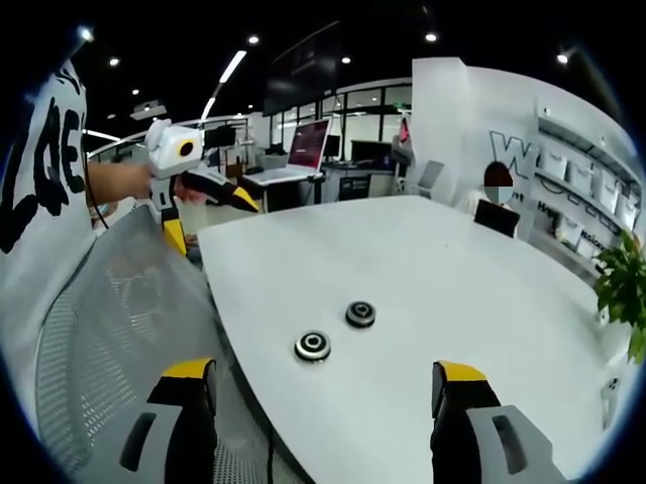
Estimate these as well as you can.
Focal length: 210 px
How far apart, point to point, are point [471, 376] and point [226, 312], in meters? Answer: About 0.318 meters.
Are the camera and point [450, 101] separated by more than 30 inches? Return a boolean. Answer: True
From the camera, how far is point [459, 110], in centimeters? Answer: Somewhere near 147.4 centimeters.
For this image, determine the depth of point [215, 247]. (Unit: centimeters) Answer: Around 47.3 centimeters.
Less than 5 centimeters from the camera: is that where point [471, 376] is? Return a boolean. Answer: False
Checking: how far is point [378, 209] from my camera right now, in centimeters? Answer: Around 79.9 centimeters.
